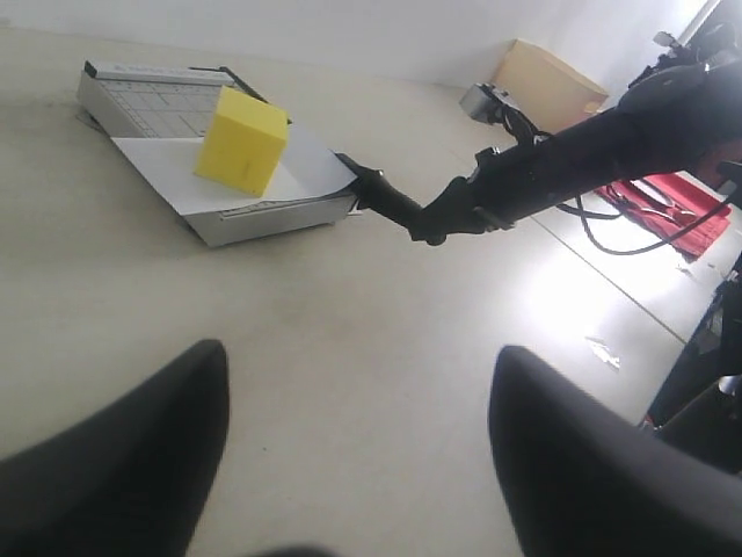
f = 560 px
(1) how far is the bright yellow matte cube at pixel [246, 139] away from the gripper tips
Report lengths in m. A rough figure will do.
Solution: 0.37 meters.
